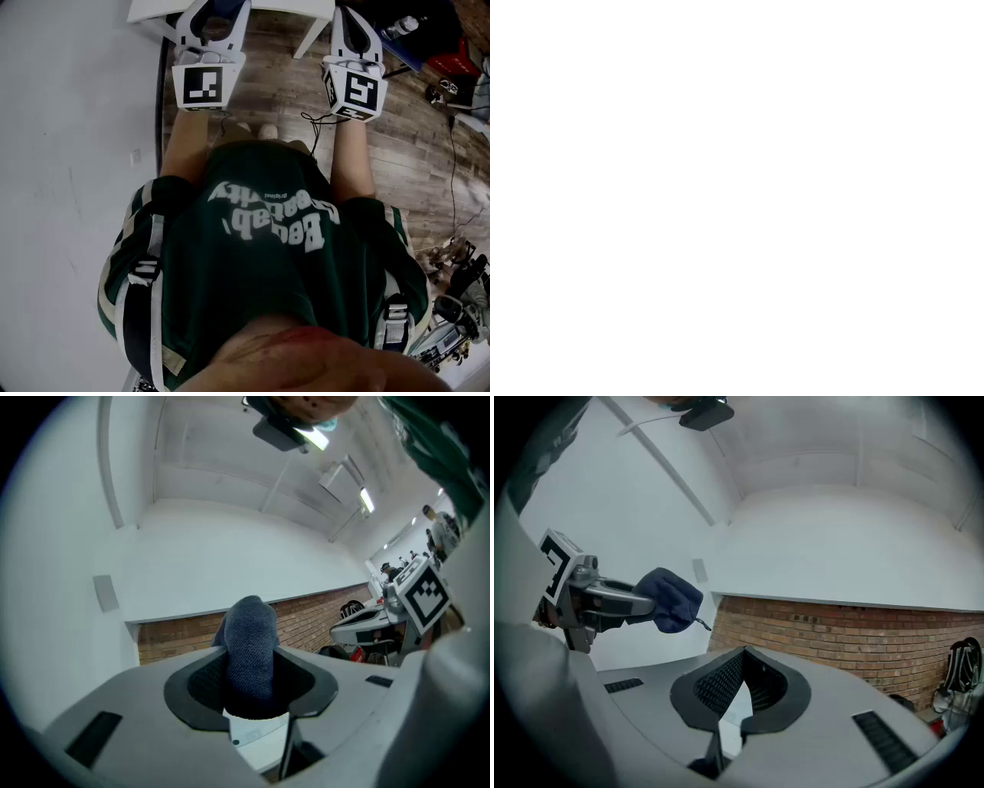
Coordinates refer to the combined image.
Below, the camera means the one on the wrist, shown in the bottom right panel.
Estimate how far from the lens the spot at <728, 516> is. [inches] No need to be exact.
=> 55 inches, roughly.
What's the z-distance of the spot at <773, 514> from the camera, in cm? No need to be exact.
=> The spot at <773, 514> sits about 121 centimeters away.
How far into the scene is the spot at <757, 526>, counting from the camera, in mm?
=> I'd estimate 1221 millimeters.
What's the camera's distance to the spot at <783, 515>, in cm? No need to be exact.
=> Roughly 113 centimeters from the viewpoint.
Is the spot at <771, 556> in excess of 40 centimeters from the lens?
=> Yes
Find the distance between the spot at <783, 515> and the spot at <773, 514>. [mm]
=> Roughly 136 millimeters.
